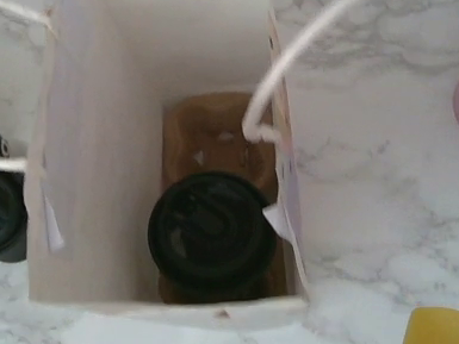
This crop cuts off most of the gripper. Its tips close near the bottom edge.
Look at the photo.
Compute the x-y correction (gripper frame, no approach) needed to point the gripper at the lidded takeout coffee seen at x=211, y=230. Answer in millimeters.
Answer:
Right by 24 millimeters, then down by 108 millimeters.
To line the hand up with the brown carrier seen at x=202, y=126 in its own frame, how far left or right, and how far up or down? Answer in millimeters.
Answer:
Right by 26 millimeters, then down by 107 millimeters.
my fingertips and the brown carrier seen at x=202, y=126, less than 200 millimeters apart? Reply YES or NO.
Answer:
NO.
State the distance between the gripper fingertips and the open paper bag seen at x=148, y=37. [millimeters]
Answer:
Approximately 295 millimeters.
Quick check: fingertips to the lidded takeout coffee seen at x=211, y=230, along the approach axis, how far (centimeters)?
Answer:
Approximately 19.1 centimeters.
